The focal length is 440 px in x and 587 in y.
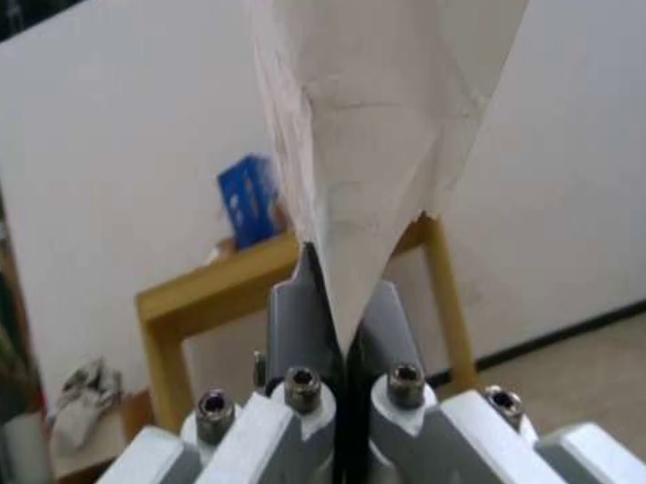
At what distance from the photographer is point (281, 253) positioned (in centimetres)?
191.8

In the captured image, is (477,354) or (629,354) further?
(477,354)

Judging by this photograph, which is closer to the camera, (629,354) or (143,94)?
(629,354)

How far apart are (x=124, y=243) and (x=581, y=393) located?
220.8 centimetres

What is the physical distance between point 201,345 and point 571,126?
2065mm

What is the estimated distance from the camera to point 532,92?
2.25 m

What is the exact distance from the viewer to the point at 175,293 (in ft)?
6.54

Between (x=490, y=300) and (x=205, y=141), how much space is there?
5.258 ft

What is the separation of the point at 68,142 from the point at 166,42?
0.73 m

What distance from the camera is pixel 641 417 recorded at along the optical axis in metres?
1.34

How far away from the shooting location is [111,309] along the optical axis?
236.2 centimetres

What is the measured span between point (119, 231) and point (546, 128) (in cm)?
226.5

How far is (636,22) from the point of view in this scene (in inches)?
86.98

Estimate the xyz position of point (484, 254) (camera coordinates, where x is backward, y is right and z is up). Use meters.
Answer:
(-2.271, 0.804, -0.050)

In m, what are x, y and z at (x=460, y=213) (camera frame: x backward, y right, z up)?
(-2.277, 0.684, 0.103)

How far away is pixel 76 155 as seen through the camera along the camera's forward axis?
95.32 inches

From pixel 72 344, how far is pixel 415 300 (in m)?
1.94

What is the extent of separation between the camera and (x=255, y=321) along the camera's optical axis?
2.34m

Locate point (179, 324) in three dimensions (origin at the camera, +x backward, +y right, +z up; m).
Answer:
(-2.226, -0.758, -0.325)

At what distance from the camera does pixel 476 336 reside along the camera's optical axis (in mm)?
2242
